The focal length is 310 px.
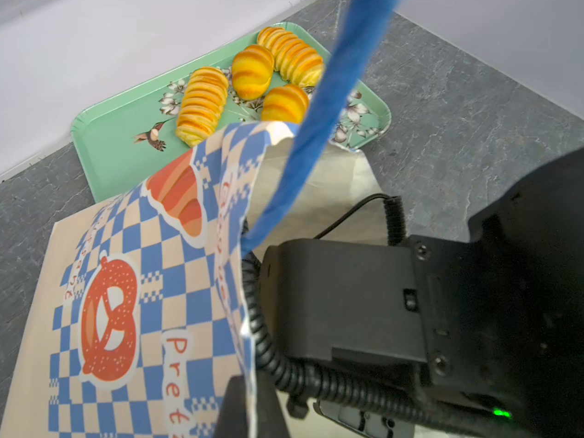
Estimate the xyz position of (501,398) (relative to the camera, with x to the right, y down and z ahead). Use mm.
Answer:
(70, 58, 119)

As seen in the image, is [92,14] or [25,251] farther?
[92,14]

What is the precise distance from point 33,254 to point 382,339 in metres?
0.47

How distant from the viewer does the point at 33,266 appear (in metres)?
0.37

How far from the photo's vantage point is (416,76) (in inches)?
22.63

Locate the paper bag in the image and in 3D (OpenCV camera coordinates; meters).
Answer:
[132,308], at (-0.082, 0.043, 0.149)

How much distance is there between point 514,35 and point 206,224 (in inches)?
25.18

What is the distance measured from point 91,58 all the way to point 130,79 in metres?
0.07

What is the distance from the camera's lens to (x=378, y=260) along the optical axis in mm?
126

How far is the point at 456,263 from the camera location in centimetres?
13.4

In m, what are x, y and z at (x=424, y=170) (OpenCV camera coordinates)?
(0.186, -0.065, 0.483)

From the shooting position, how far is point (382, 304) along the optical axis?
0.12 m

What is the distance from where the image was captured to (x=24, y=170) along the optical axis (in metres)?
0.43

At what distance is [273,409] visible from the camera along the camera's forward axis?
72 millimetres

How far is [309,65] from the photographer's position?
0.51 meters

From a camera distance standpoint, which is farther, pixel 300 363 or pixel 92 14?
pixel 92 14

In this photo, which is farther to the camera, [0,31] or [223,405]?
[0,31]

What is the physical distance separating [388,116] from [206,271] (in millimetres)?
451
